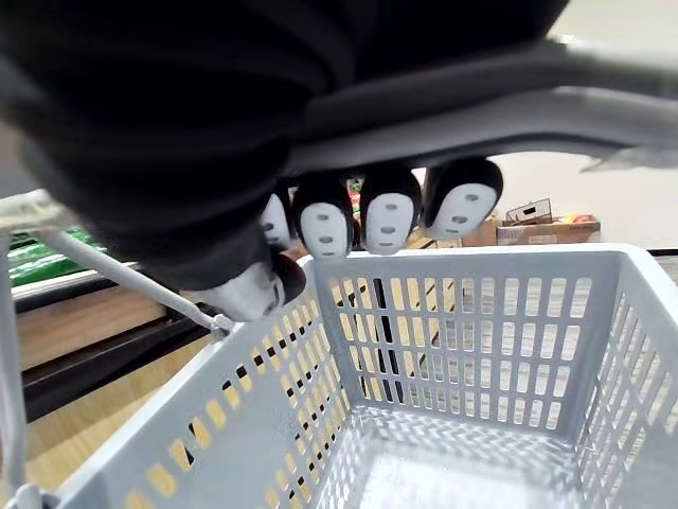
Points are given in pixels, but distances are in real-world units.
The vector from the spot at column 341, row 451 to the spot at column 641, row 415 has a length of 239 millimeters.
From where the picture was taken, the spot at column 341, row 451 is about 319 millimeters away.
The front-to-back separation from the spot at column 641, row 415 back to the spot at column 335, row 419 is 152 millimeters.
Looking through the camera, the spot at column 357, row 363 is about 344 millimeters away.
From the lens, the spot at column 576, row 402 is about 275 millimeters away.
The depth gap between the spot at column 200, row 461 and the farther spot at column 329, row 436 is 138 millimeters.
